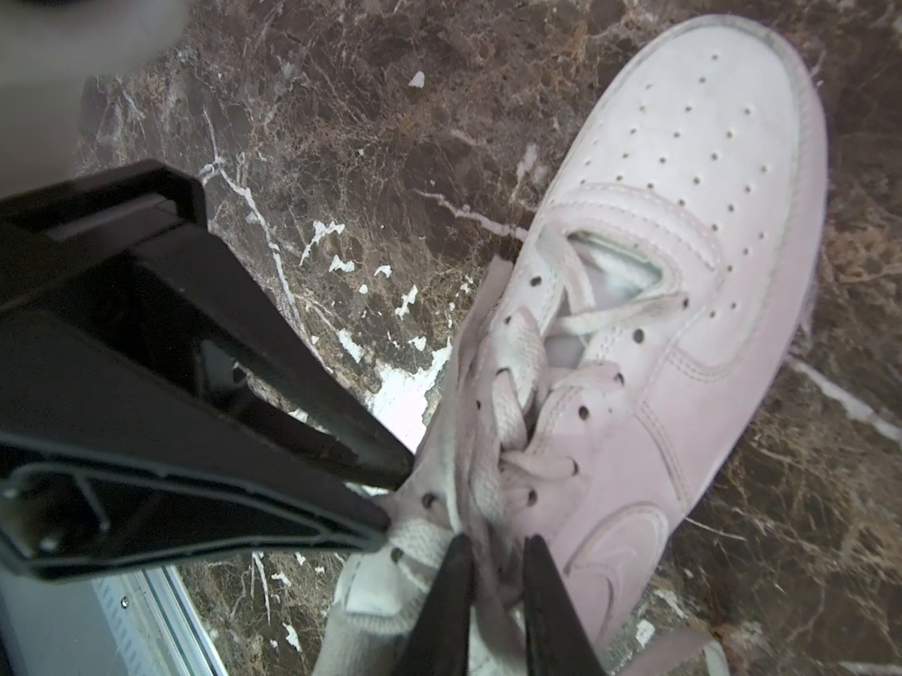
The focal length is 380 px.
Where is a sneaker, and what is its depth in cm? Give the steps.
Location: (622, 345)
Endpoints: (477, 597), (789, 46)
Size in pixels = sqrt((789 - 477)^2 + (597 - 46)^2) = 633 px
Real size ≈ 16.2 cm
Depth = focal length * real size / size in pixels = 380 * 16.2 / 633 = 9.7 cm
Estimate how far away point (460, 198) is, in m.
0.206
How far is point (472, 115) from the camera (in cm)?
20.2
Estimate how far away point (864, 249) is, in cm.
13.7
